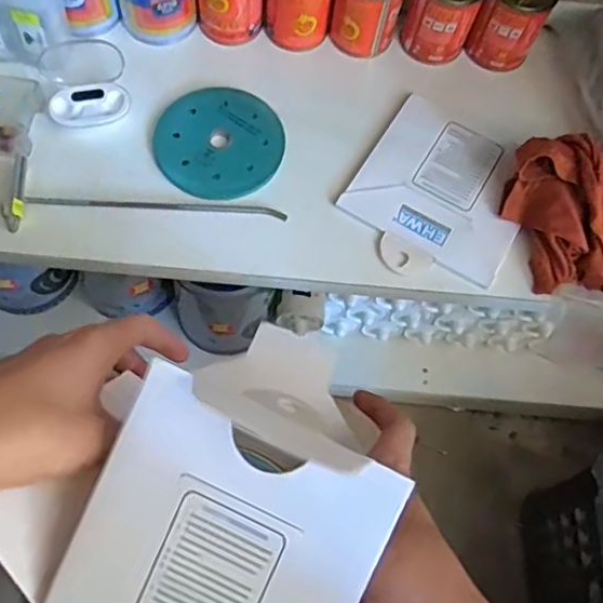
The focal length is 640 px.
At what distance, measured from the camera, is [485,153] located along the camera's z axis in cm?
51.7

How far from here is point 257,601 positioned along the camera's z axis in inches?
11.37

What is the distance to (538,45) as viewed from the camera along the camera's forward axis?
57.6 centimetres

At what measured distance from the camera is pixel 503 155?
52.0 centimetres

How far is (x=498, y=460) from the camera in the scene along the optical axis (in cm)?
78.8

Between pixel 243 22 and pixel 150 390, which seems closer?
pixel 150 390

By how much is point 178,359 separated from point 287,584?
154mm

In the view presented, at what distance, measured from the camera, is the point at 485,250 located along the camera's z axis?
485mm

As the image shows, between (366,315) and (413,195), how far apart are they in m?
0.238

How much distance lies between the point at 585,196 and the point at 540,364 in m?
0.323

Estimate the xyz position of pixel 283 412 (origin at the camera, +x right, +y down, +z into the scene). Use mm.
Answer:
(-8, 52, 299)

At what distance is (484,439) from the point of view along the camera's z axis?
80.0 cm

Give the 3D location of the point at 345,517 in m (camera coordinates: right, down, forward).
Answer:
(0.019, 0.094, 0.282)

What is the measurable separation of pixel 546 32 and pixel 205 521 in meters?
0.521

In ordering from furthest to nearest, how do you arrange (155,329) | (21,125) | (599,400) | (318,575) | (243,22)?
(599,400), (243,22), (21,125), (155,329), (318,575)

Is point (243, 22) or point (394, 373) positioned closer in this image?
point (243, 22)

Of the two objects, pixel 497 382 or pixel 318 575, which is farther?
pixel 497 382

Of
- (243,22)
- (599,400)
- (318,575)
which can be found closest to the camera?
(318,575)

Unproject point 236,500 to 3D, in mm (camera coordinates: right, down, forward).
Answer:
(-30, 90, 290)

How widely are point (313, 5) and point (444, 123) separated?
0.473ft

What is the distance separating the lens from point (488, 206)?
0.497 meters

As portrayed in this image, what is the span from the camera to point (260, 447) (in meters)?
0.291

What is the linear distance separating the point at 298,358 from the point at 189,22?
1.035 feet
